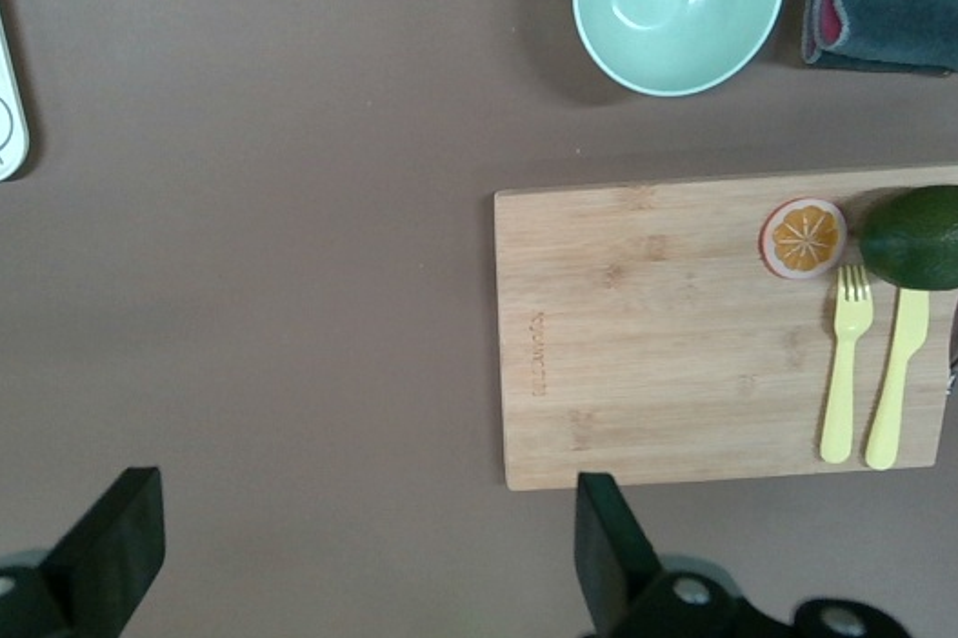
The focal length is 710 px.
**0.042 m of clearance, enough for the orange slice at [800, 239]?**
no

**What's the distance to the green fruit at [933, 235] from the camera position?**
0.423 m

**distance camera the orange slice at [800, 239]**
0.479 m

